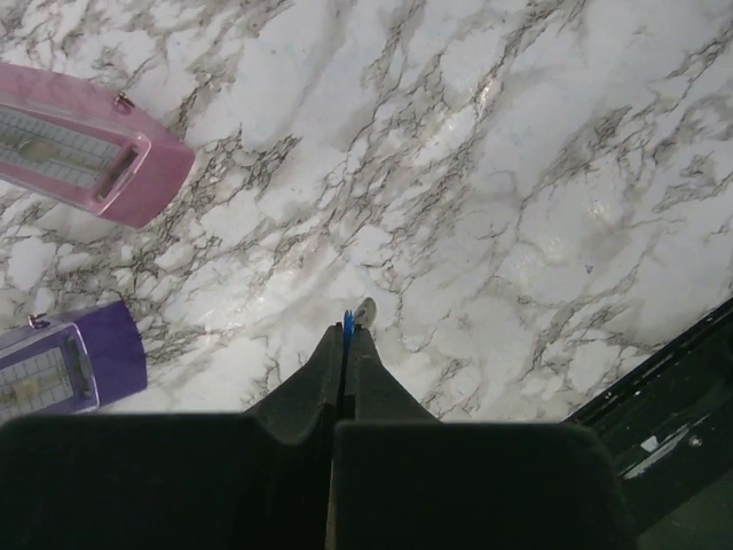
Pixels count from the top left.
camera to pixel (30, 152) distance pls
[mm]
approximately 287 mm
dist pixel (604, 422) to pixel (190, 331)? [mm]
approximately 425 mm
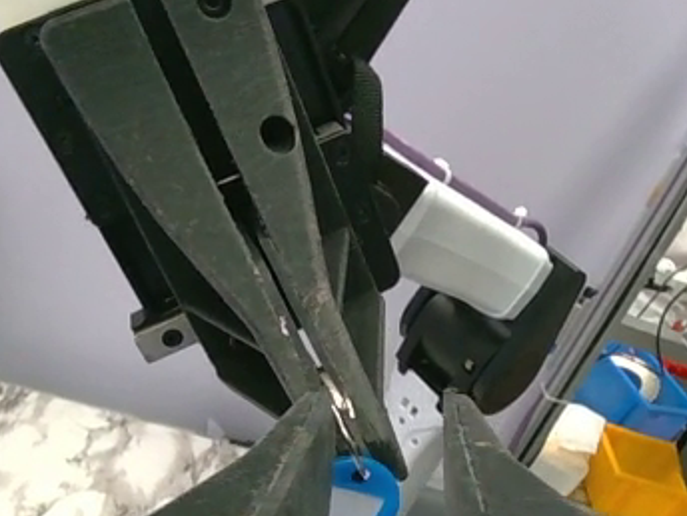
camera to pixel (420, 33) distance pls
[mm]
approximately 751 mm
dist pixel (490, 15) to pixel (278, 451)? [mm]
approximately 697 mm
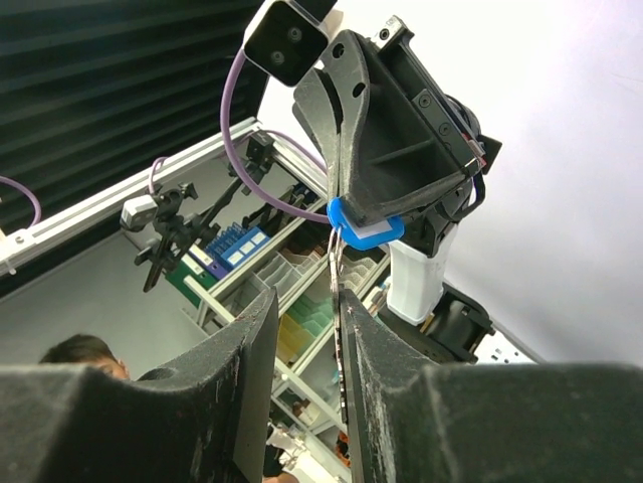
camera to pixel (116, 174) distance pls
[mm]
approximately 2934 mm
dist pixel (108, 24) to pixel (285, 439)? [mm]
approximately 2346 mm
